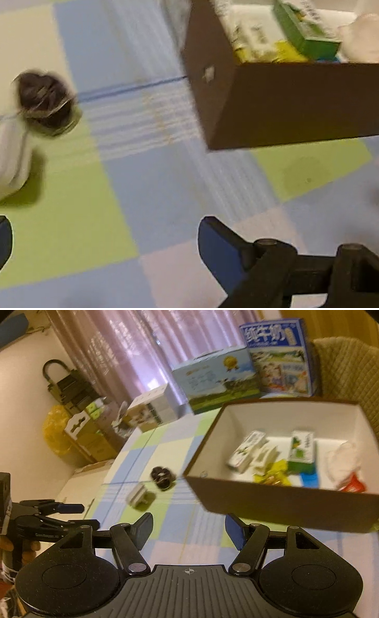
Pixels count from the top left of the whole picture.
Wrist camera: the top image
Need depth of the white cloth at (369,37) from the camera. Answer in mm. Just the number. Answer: 495
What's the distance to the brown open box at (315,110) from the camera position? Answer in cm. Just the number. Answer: 36.5
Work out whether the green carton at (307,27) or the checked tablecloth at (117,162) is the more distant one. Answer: green carton
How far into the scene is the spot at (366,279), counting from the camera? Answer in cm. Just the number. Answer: 9.0
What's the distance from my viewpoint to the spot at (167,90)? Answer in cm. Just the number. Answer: 42.1
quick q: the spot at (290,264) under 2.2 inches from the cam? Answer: No
